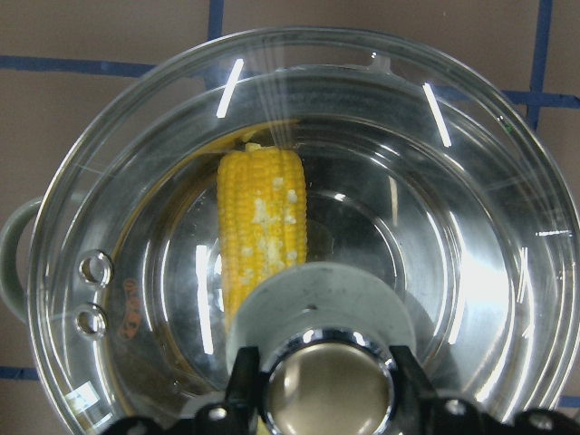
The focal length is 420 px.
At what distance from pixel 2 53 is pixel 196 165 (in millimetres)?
205

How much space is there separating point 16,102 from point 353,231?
262mm

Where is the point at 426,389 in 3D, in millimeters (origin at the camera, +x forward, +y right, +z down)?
(123, 39, 50)

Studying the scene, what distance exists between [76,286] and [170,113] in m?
0.090

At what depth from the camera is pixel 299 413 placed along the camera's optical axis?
128mm

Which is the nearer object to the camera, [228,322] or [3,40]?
[228,322]

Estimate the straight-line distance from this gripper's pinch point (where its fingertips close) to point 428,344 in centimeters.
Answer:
13.9

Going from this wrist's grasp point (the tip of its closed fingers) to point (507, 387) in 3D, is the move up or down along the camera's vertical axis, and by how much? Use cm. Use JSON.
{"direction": "down", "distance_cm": 2.9}

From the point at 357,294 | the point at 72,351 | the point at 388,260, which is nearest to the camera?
the point at 357,294

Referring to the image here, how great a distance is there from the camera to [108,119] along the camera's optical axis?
187mm

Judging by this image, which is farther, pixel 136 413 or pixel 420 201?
pixel 420 201

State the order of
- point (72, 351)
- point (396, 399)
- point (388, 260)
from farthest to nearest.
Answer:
point (388, 260)
point (72, 351)
point (396, 399)

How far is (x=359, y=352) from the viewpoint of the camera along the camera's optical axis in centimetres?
12.8

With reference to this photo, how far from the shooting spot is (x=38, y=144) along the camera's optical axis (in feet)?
1.020

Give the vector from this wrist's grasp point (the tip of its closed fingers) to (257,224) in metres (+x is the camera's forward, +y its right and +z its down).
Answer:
(0.063, -0.030, -0.054)

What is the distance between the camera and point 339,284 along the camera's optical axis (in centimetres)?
15.1

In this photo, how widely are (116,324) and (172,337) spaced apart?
64mm

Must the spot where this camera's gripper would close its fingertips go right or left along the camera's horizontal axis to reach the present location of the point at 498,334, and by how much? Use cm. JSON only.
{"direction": "right", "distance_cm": 9.8}

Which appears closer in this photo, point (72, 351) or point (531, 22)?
point (72, 351)

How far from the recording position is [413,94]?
19.2cm

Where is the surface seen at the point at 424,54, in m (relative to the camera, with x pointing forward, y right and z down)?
(0.195, 0.061, -0.075)

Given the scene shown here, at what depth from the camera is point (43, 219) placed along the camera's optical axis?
18.6cm

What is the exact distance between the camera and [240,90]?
19.2 centimetres

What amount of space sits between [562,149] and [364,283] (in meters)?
0.251

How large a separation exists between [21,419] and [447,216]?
0.359 meters

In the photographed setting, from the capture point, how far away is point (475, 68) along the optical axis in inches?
12.10

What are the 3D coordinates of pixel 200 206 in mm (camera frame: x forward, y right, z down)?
(260, -56, -7)
